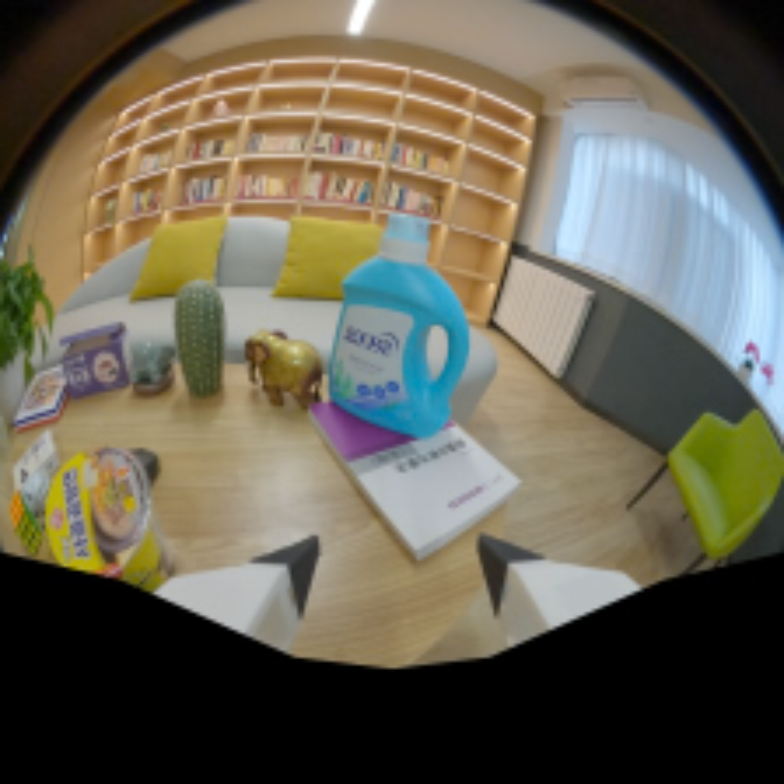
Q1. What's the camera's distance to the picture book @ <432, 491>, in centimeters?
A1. Approximately 34.7 centimeters

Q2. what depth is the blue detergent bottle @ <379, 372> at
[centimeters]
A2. Approximately 38.9 centimeters

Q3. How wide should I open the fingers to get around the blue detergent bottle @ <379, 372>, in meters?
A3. Approximately 0.158 meters

